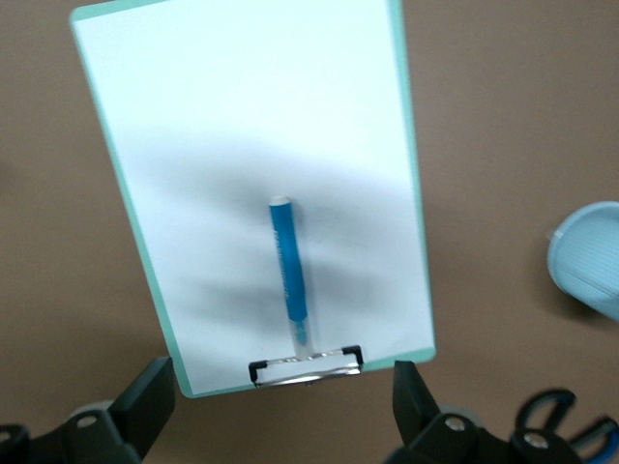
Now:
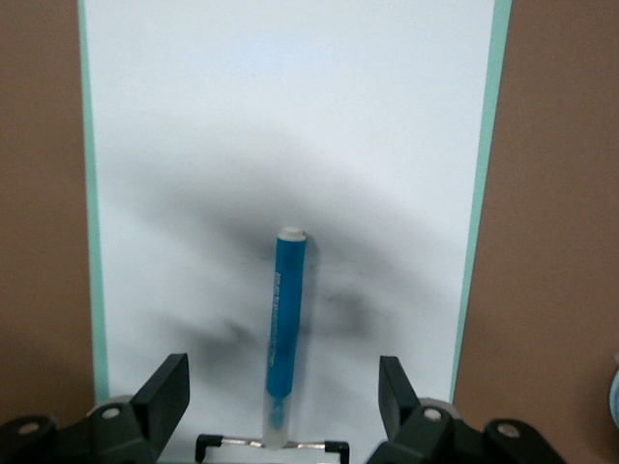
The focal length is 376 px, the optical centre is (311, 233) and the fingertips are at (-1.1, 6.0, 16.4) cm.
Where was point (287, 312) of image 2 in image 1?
[290, 257]
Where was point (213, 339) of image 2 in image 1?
[242, 289]
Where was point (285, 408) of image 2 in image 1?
[306, 328]
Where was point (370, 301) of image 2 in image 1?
[350, 237]
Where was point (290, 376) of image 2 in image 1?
[304, 303]
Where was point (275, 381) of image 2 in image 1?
[293, 309]
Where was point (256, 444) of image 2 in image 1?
[292, 359]
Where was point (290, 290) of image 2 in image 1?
[288, 241]
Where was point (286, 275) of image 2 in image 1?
[282, 231]
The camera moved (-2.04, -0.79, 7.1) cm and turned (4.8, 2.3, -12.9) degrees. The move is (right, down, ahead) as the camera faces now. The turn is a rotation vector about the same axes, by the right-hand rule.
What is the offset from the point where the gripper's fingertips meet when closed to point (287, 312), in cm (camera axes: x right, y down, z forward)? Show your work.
Match in image 1: (290, 257)
Lens distortion: small
Corrected for the turn = (290, 257) rotated by (-4.8, -2.3, 12.9) degrees = (266, 282)
Shift in y = 282 - 312 = -30 px
Pixels from centre = 282 - 233 = 49 px
Depth = (focal length * move down - pixels from centre * move ahead) / shift = (376 * (-0.79) - 49 * 7.1) / (-30) = (-297.04 - 347.9) / (-30) = -644.94 / (-30) = 21.5 cm
Right of the camera = (x - centre x) * depth / focal length = (287 - 311) * 21.5 / 376 = -1.4 cm
Down from the camera = (y - centre y) * depth / focal length = (312 - 233) * 21.5 / 376 = 4.5 cm
Offset = (right, down, depth) - fingertips = (-1.4, 4.5, 21.5) - (-1.1, 6.0, 16.4) = (-0.3, -1.5, 5.1) cm
Between the fingers? no
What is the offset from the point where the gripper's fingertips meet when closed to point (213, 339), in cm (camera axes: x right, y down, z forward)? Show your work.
Match in image 1: (242, 289)
Lens distortion: small
Corrected for the turn = (242, 289) rotated by (-4.8, -2.3, 12.9) degrees = (211, 303)
Shift in y = 303 - 339 = -36 px
Pixels from centre = 303 - 233 = 70 px
Depth = (focal length * move down - pixels from centre * move ahead) / shift = (376 * (-0.79) - 70 * 7.1) / (-36) = (-297.04 - 497) / (-36) = -794.04 / (-36) = 22.1 cm
Right of the camera = (x - centre x) * depth / focal length = (213 - 311) * 22.1 / 376 = -5.8 cm
Down from the camera = (y - centre y) * depth / focal length = (339 - 233) * 22.1 / 376 = 6.2 cm
Offset = (right, down, depth) - fingertips = (-5.8, 6.2, 22.1) - (-1.1, 6.0, 16.4) = (-4.7, 0.2, 5.7) cm
Between the fingers? no
